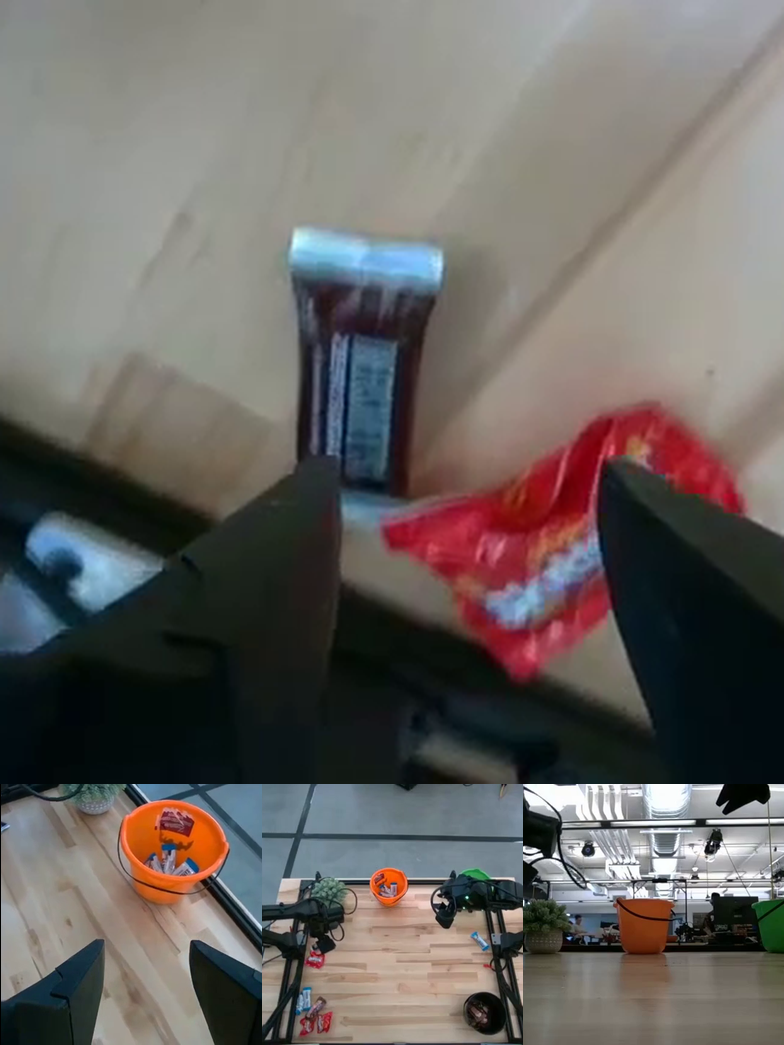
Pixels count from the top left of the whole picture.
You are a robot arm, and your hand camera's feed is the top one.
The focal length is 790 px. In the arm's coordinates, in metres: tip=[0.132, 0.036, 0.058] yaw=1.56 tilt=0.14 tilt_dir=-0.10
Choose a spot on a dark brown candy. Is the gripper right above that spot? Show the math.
Dark brown candy: pixel (364, 366)
Going straight down, the gripper lands at: (452, 294)
Gap right in the picture ≈ -0.019 m
Gap up in the picture ≈ -0.011 m
Picture right, in the arm's axes = (cos(yaw), sin(yaw)) = (cos(1.56), sin(1.56)) = (0.011, 1.000)
Picture up, in the arm's axes = (-sin(yaw), cos(yaw)) = (-1.000, 0.011)
Move = gap right * picture right + gap up * picture up = -0.019 * (0.011, 1.000) + (-0.011) * (-1.000, 0.011) = (0.011, -0.019) m
Goal = tip + move = (0.132, 0.036) + (0.011, -0.019) = (0.143, 0.017) m
Distance to move = sqrt(0.011^2 + (-0.019)^2) = 0.022 m
Lined up (within 0.02 m)? 0.022 >= 0.02, so no
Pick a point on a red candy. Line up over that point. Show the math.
Red candy: pixel (572, 533)
Going straight down, the gripper lands at: (452, 294)
Gap right in the picture ≈ 0.029 m
Gap up in the picture ≈ -0.053 m
Picture right, in the arm's axes = (cos(yaw), sin(yaw)) = (cos(1.56), sin(1.56)) = (0.011, 1.000)
Picture up, in the arm's axes = (-sin(yaw), cos(yaw)) = (-1.000, 0.011)
Move = gap right * picture right + gap up * picture up = 0.029 * (0.011, 1.000) + (-0.053) * (-1.000, 0.011) = (0.053, 0.028) m
Goal = tip + move = (0.132, 0.036) + (0.053, 0.028) = (0.185, 0.064) m
Distance to move = sqrt(0.053^2 + 0.028^2) = 0.060 m
Lined up already (within 0.02 m)? 0.060 >= 0.02, so no
